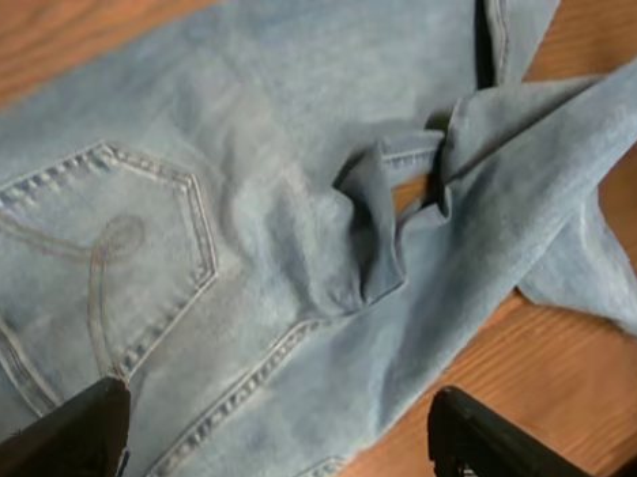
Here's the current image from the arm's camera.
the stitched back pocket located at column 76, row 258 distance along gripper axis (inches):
6.6
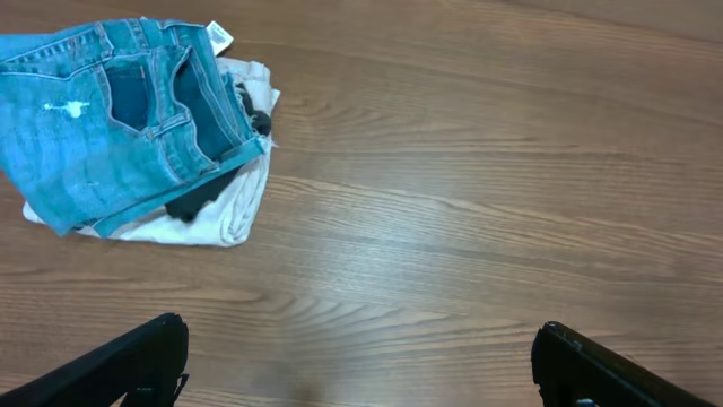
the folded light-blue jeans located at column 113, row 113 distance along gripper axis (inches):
12.7
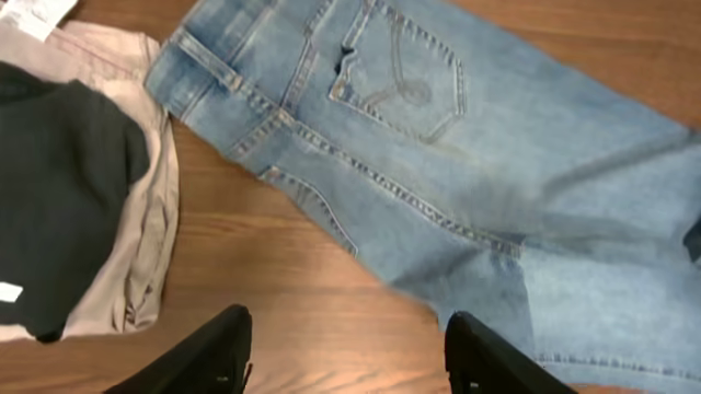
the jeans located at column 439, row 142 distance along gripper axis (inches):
11.5
